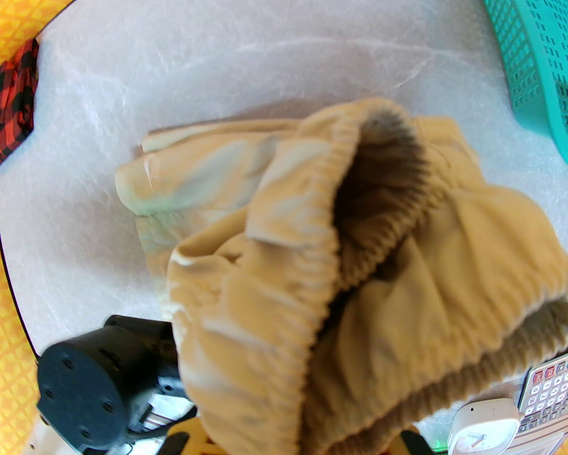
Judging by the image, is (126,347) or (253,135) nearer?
(126,347)

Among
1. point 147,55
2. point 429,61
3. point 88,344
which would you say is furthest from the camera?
point 147,55

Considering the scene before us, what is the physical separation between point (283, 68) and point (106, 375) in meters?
0.249

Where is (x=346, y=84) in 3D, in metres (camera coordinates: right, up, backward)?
(0.049, 0.127, -0.211)

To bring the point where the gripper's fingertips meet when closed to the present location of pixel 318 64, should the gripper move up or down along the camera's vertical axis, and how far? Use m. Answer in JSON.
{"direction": "up", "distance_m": 0.195}

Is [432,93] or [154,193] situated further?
[154,193]

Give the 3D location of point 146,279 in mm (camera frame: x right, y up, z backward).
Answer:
(-154, -42, -305)

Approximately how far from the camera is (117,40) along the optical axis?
243mm

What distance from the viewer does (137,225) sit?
0.288m

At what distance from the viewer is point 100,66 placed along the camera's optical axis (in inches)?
10.05

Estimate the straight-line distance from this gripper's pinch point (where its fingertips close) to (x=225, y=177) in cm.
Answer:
19.2

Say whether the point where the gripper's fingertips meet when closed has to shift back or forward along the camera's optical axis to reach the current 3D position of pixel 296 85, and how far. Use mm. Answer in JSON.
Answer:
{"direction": "forward", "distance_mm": 131}

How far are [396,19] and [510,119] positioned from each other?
0.130m

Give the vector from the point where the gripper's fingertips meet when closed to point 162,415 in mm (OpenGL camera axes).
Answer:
(-197, -227, -292)

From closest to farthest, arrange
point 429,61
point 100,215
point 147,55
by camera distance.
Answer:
point 429,61 < point 147,55 < point 100,215

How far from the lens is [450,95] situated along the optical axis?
190 mm

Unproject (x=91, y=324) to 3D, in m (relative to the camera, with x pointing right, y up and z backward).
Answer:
(-0.293, -0.124, -0.362)

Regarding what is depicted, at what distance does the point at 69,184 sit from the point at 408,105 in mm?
400

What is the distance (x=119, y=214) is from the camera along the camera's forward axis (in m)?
0.295

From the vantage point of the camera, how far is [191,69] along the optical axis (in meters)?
0.236

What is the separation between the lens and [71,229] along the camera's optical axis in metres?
0.324

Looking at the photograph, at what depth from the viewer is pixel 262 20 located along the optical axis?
0.209 m

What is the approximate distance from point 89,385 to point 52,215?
1.163 ft

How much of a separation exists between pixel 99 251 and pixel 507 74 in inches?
18.72

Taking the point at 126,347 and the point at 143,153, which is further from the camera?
the point at 143,153

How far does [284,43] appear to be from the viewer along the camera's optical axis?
21.2 centimetres

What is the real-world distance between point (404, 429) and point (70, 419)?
5.96 inches
